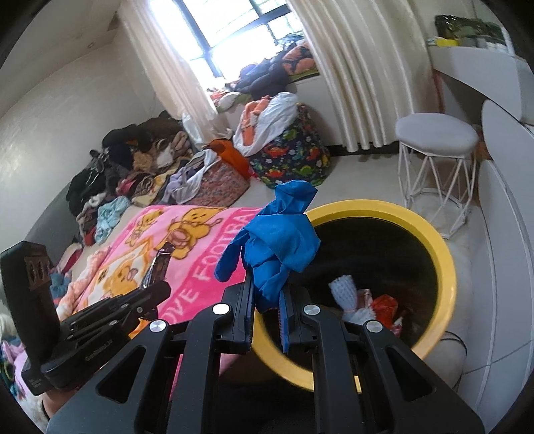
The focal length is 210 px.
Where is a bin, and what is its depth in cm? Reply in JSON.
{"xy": [360, 300], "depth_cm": 35.0}
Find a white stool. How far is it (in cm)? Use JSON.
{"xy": [433, 160], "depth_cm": 47.0}
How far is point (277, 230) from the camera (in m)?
0.098
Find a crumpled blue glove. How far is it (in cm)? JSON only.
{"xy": [276, 240], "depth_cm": 9.6}
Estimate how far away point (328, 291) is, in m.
0.380
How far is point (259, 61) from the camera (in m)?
1.458
